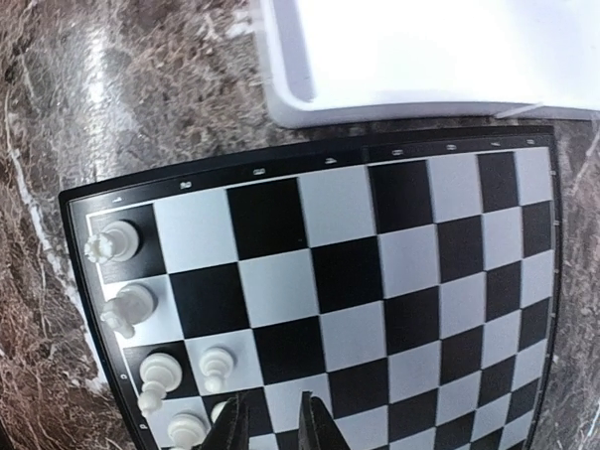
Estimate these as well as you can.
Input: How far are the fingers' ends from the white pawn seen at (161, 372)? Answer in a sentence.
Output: Right now, the white pawn seen at (161, 372) is 2.7 in from the gripper tips.
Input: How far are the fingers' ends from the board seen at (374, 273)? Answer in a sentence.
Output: Right now, the board seen at (374, 273) is 3.3 in from the gripper tips.
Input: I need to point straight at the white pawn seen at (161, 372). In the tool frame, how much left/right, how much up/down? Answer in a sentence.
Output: It's 2.0 in left and 1.0 in down in the gripper's frame.
